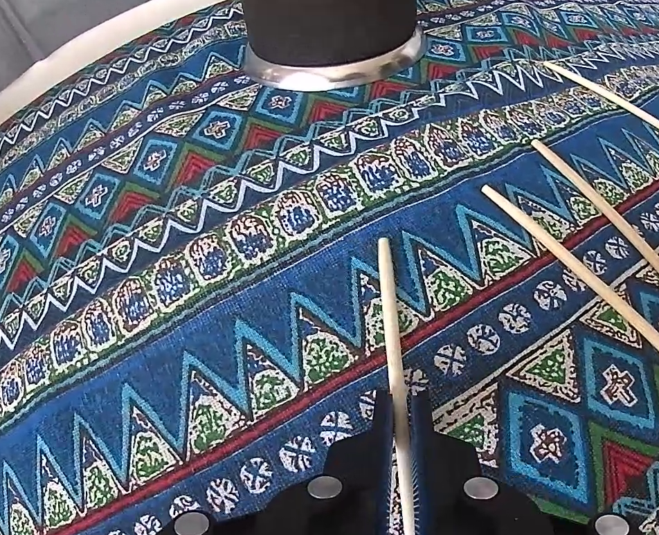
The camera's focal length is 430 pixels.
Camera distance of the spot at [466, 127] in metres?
0.193

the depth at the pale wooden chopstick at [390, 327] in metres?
0.139

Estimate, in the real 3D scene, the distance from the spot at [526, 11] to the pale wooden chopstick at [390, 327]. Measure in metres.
0.285

